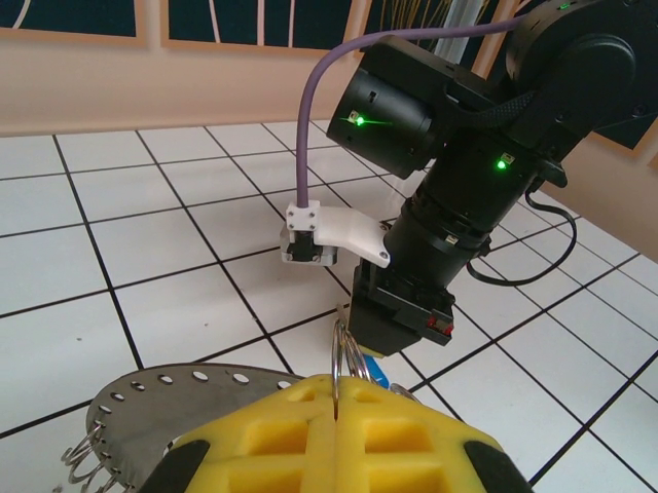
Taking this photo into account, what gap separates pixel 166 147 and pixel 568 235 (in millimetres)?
601

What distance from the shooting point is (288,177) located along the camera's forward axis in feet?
1.856

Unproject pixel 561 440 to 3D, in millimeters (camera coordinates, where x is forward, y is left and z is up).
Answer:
(328, -192, -156)

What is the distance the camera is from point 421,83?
224 mm

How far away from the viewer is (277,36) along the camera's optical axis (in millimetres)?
654

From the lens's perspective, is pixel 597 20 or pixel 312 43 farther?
pixel 312 43

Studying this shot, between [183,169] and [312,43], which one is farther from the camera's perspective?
[312,43]

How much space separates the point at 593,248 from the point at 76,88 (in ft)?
2.507

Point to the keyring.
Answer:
(78, 453)

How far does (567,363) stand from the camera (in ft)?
1.310

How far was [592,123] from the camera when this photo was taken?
191 mm

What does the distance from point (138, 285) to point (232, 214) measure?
0.146 meters

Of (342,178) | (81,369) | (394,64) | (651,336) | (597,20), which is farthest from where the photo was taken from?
(342,178)

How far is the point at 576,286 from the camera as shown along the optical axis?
0.509m

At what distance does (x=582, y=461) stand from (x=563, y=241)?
358mm

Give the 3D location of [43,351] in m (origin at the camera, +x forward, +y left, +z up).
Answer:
(0.293, 0.206, -0.075)

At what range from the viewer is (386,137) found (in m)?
0.237

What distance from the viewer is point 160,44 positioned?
0.567 m
